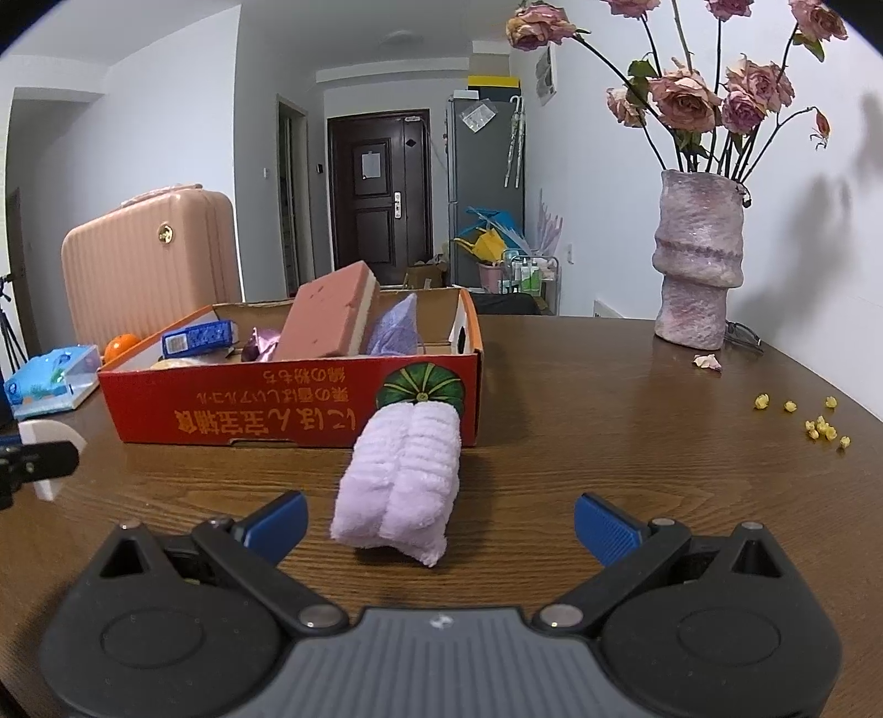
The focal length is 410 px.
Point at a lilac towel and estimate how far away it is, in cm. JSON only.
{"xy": [400, 484], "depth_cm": 18.5}
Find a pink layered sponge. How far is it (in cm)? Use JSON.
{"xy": [326, 322], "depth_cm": 29.0}
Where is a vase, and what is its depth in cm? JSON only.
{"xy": [697, 255], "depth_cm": 42.2}
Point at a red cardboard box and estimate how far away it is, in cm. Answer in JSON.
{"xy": [317, 402], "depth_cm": 26.7}
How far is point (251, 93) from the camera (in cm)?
212.6
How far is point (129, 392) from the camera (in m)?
0.263
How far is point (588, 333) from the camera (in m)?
0.533
